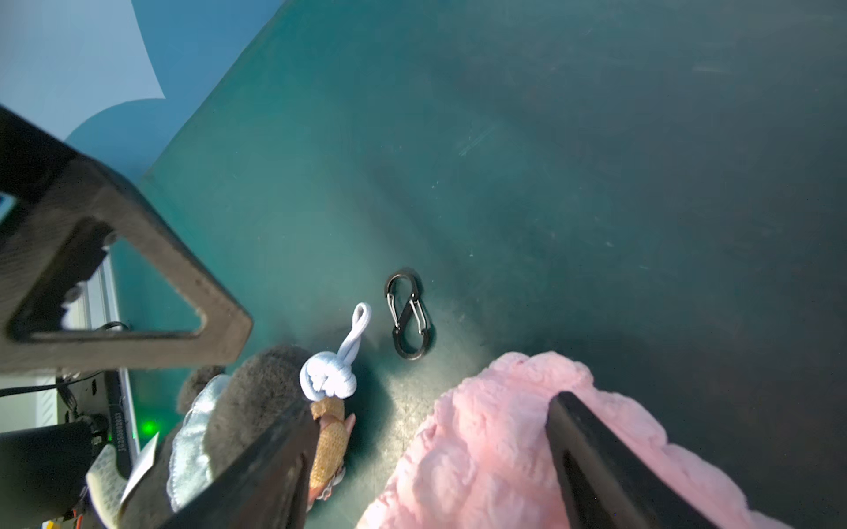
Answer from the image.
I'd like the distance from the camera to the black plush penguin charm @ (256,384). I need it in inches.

Its depth is about 5.4 inches.

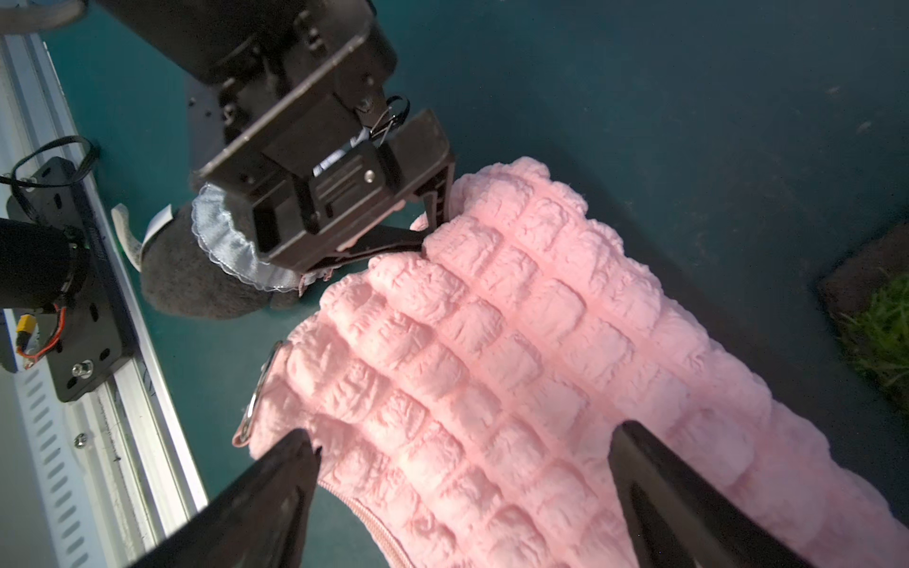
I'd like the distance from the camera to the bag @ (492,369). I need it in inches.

Its depth is about 5.4 inches.

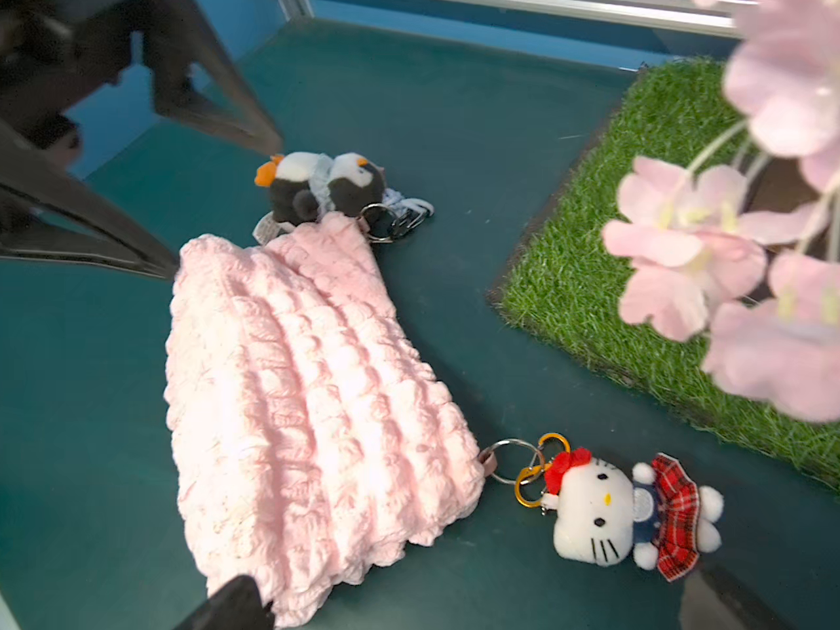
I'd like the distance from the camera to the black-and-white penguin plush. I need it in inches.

Its depth is about 16.9 inches.

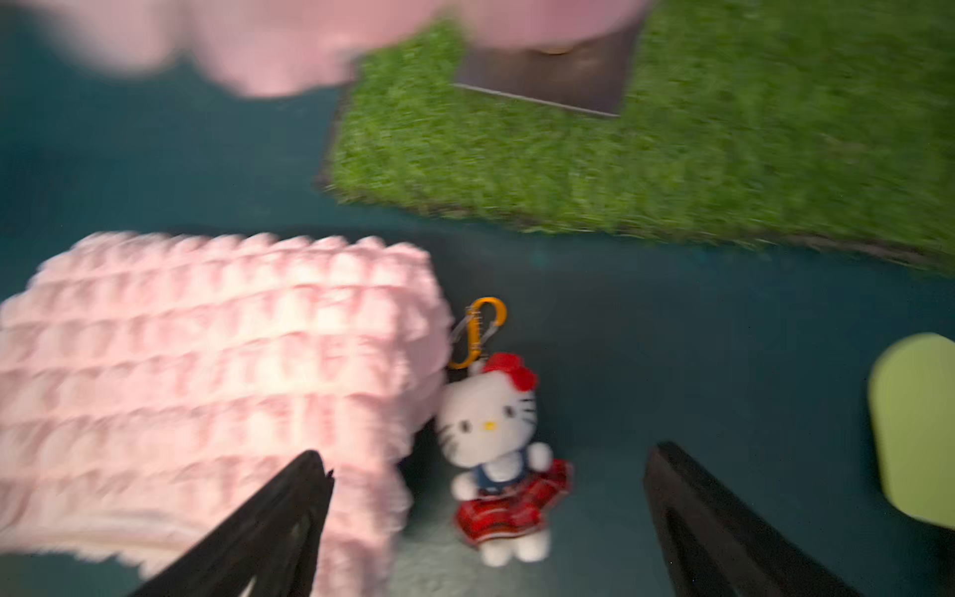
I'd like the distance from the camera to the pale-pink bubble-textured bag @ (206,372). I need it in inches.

Its depth is about 7.1 inches.

